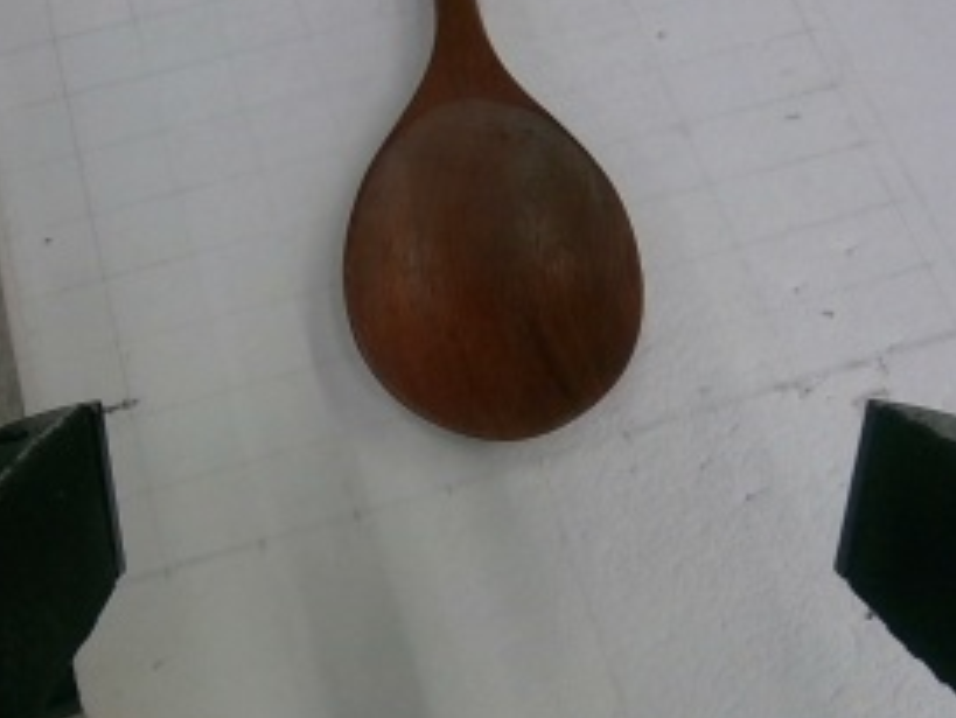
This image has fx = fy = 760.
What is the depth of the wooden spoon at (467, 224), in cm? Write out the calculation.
True size: about 7.3 cm
Edge pixels: (347, 307), (581, 147)
Apparent size = sqrt((581 - 347)^2 + (307 - 147)^2) = 283 px
Depth = focal length * true size / apparent size = 760 * 7.3 / 283 = 19.6 cm
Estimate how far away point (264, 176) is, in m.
0.21
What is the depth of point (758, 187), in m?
0.21
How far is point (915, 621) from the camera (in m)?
0.08
